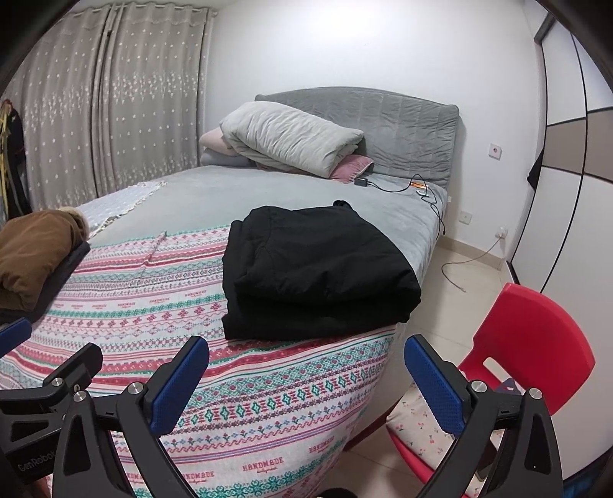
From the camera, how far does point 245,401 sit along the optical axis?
22.6cm

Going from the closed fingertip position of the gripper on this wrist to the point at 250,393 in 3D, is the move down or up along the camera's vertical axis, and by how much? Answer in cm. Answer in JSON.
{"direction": "down", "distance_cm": 10.6}

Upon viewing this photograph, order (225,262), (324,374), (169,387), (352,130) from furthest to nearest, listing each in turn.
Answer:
(352,130) → (225,262) → (324,374) → (169,387)

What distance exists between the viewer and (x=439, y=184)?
50.58 inches

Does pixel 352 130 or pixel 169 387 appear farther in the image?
pixel 352 130

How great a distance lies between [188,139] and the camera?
2.175 m

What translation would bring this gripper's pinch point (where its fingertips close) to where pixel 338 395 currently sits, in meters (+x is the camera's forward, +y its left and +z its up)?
(0.122, -0.036, -0.117)

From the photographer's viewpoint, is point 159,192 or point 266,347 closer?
point 266,347

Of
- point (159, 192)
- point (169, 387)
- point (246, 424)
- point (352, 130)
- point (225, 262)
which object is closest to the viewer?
point (169, 387)

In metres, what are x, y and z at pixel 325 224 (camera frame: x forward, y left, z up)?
(0.437, -0.031, 0.082)

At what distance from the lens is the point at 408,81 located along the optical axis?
113.8cm

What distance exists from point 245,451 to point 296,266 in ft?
0.810

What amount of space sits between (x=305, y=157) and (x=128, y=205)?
0.985 metres

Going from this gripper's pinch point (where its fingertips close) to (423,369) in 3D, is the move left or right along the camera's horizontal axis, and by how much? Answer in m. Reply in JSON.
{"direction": "right", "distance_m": 0.050}

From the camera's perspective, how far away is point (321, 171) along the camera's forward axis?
1266 mm

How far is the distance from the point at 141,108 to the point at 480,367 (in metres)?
2.958

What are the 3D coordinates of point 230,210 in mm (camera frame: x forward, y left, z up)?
(732, 256, 190)

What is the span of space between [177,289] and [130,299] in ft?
0.324

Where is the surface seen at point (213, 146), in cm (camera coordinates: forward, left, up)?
(154.2, 73.6, 94.7)

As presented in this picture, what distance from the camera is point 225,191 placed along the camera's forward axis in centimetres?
92.8

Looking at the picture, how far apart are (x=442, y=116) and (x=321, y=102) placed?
95.6 cm

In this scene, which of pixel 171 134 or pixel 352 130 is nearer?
pixel 352 130

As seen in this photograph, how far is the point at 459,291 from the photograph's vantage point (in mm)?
1126

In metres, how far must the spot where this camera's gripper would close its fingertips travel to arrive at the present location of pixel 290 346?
0.188

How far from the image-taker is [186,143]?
217.0 centimetres

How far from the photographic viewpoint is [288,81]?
161.7 cm

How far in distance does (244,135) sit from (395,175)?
104.5 centimetres
